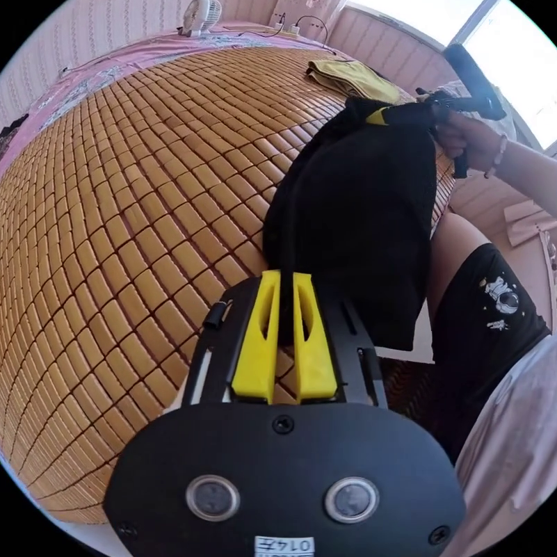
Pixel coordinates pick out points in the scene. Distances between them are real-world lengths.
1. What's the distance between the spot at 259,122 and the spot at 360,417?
I get 38.1 cm.
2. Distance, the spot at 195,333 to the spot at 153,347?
Straight line: 4.4 cm.
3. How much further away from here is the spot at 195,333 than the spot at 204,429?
by 12.4 cm
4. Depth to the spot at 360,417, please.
4.6 cm.
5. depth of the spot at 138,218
About 18.9 cm.
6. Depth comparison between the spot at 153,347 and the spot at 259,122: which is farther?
It's the spot at 259,122.
